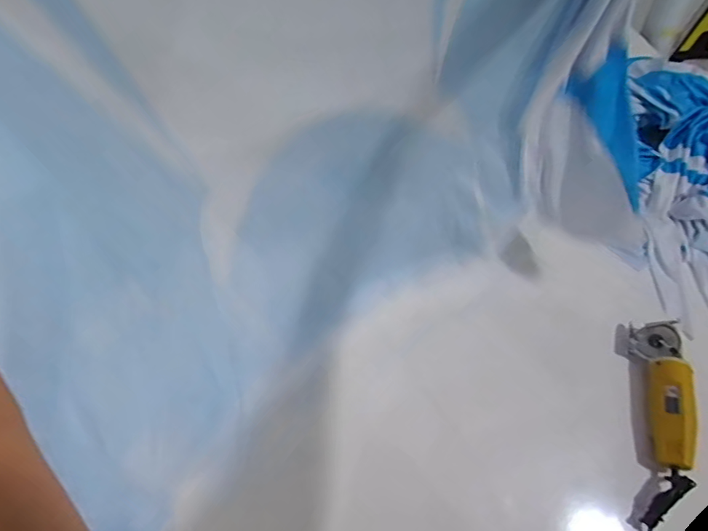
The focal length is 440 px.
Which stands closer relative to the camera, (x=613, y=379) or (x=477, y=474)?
(x=477, y=474)

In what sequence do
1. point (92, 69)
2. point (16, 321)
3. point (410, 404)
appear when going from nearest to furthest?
point (92, 69) → point (16, 321) → point (410, 404)

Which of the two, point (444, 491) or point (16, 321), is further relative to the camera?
point (444, 491)

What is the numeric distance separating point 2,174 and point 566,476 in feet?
2.791

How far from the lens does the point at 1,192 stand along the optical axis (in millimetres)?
474

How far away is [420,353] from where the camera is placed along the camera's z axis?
744 mm

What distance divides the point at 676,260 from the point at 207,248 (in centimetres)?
95.4

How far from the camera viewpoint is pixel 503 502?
0.660 m

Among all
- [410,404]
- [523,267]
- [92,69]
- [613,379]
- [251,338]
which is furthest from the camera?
[523,267]

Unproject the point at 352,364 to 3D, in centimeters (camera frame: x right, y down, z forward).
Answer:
(-0.2, 15.4, 69.3)

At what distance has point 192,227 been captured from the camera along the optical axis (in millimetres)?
595

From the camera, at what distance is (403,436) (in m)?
0.678

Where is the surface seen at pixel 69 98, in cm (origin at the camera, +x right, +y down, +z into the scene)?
(-29.4, -17.3, 45.9)

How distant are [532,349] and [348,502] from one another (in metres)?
0.410

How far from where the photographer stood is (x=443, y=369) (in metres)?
0.746

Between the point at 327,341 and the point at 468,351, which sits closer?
the point at 327,341

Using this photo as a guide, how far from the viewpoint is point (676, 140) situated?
101.0cm

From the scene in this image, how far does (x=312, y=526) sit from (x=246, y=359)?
0.242 meters

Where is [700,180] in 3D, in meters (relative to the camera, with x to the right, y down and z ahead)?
(0.795, -0.196, 1.003)

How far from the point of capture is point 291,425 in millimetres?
634

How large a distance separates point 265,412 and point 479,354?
374 millimetres

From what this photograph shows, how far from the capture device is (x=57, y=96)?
17.85 inches

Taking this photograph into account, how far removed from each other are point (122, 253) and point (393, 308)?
41.5 centimetres
